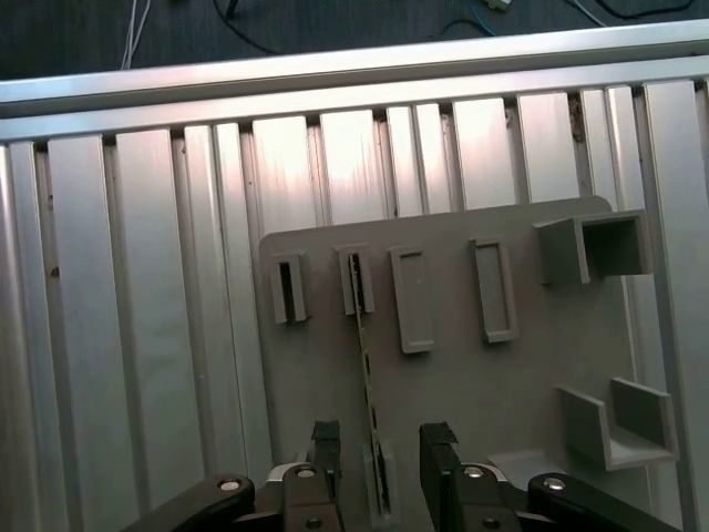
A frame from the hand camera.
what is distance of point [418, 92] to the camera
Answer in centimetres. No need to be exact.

Estimated at 26 cm.

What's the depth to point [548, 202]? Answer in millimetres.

Depth: 256 mm.

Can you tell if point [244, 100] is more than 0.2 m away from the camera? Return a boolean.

true

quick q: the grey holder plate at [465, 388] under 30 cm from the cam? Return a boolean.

true

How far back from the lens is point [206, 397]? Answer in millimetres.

I'd say 252 mm.

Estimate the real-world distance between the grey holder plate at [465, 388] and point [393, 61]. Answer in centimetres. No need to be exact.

roughly 20 cm

